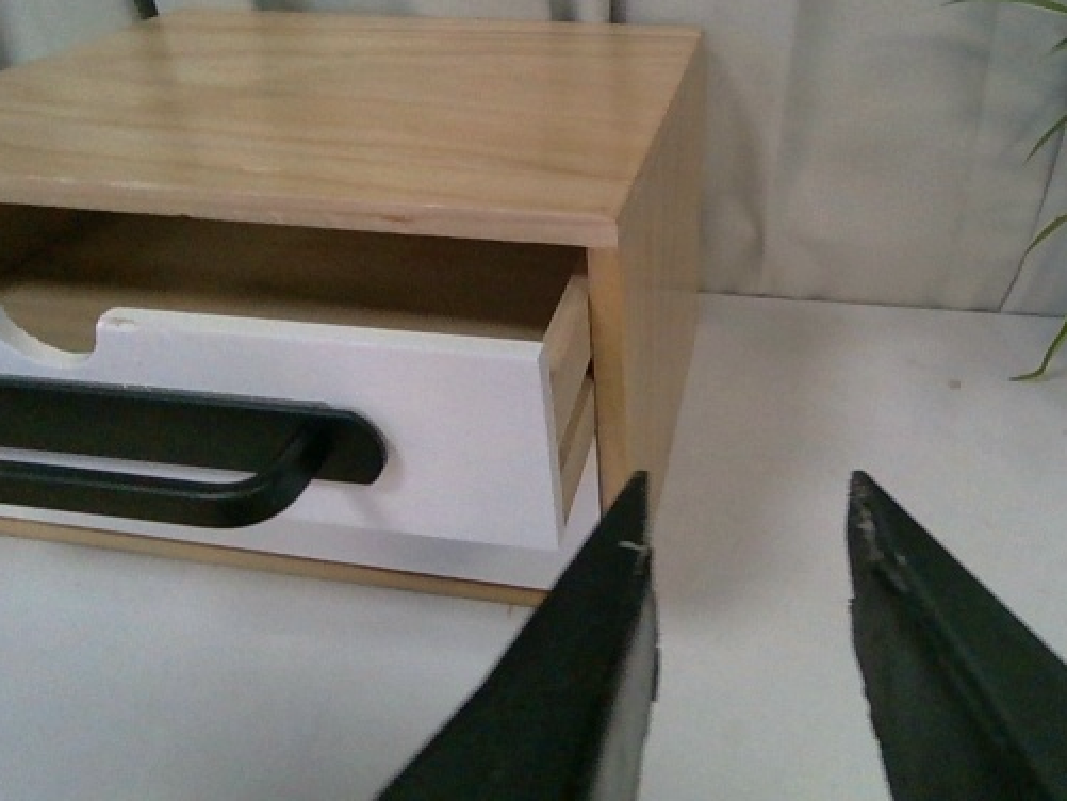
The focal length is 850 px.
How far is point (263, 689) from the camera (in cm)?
36.7
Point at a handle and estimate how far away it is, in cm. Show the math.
Pixel: (288, 444)
Edge pixels: (173, 522), (184, 394)
Size in pixels = √((184 − 173)² + (522 − 394)²) = 128 px
Real size ≈ 4.1 cm
Depth = focal length × real size ÷ size in pixels = 850 × 4.1 ÷ 128 = 27.2 cm
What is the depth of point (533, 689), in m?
0.07
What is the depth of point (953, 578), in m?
0.08
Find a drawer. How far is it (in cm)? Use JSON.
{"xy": [454, 341], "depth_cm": 24.8}
